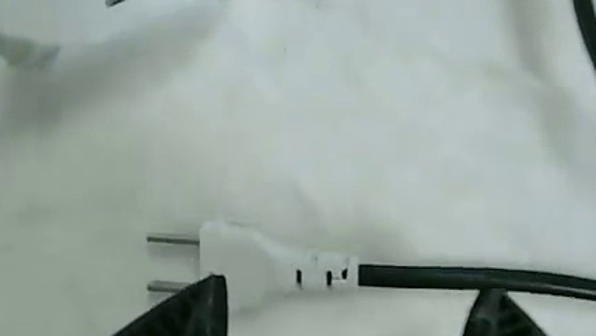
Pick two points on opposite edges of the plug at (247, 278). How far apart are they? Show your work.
Physical span ≈ 2.1 cm
Edge pixels: (239, 309), (260, 233)
Span in pixels = sqrt((260 - 239)^2 + (309 - 233)^2) = 79 px
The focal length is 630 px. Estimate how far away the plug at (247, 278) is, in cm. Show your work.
Distance = focal length * physical span / span in pixels = 630 * 2.1 / 79 = 16.7 cm
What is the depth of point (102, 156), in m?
0.169
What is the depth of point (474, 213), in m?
0.147
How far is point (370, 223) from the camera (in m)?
0.154
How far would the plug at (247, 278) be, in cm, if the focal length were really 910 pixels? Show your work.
Distance = focal length * physical span / span in pixels = 910 * 2.1 / 79 = 24.2 cm
